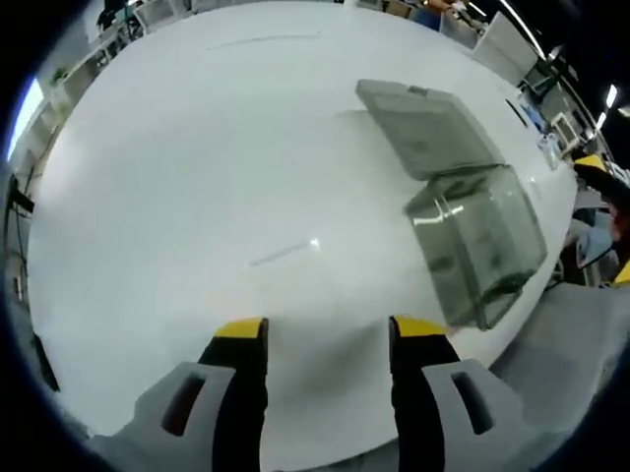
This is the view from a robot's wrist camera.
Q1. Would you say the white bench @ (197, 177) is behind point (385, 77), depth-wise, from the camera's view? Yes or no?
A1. No.

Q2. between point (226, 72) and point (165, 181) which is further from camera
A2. Point (226, 72).

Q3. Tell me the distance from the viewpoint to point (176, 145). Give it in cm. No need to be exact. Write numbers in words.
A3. Sixteen centimetres.

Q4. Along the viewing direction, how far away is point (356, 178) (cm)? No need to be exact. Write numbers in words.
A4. Seventeen centimetres.

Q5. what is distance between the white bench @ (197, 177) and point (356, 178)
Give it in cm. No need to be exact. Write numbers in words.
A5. Fourteen centimetres.

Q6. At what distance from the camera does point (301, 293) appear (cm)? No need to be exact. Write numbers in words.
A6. Thirteen centimetres.

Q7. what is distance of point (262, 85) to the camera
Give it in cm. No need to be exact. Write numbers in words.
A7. Twenty centimetres.

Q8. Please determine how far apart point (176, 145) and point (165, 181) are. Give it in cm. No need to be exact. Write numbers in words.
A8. Four centimetres.

